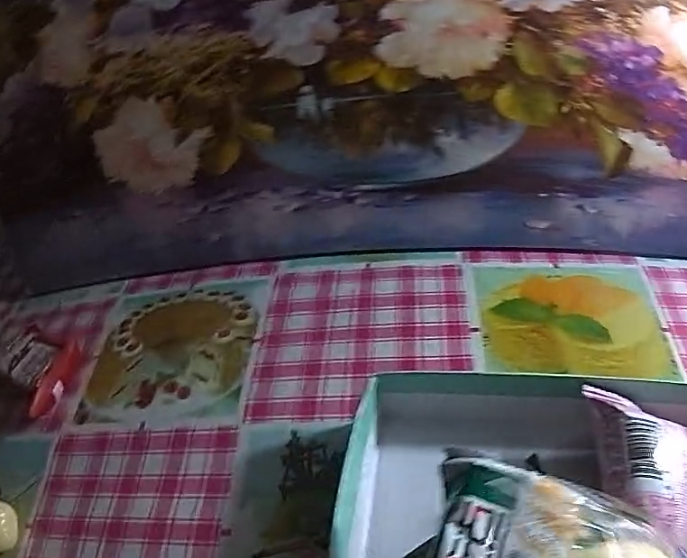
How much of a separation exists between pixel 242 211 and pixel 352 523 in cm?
23.2

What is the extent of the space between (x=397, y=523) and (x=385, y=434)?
47 mm

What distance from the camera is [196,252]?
39.4 centimetres

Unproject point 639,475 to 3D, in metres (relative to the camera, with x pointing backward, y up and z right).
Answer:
(-0.182, -0.069, 0.115)

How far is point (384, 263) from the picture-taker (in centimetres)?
36.7

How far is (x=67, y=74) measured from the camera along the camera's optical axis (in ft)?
1.123

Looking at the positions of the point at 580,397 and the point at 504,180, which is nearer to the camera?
the point at 580,397

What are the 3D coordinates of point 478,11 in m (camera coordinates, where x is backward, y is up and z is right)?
(-0.301, 0.167, 0.075)

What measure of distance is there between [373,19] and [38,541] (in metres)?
0.351

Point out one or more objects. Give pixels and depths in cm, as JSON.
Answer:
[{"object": "green packet", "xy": [471, 555], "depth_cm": 15.5}, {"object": "mint-green tray", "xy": [625, 388], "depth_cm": 23.3}, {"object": "large flower painting", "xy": [372, 32], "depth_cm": 31.6}]

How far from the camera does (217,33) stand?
32.5 centimetres

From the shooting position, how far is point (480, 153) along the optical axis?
0.338m

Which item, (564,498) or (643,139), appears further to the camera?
(643,139)

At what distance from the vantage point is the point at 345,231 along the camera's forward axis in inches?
14.68

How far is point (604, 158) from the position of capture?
1.063 ft

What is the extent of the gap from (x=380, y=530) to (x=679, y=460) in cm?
13.3

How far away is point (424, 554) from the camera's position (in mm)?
180

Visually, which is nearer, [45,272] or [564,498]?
[564,498]
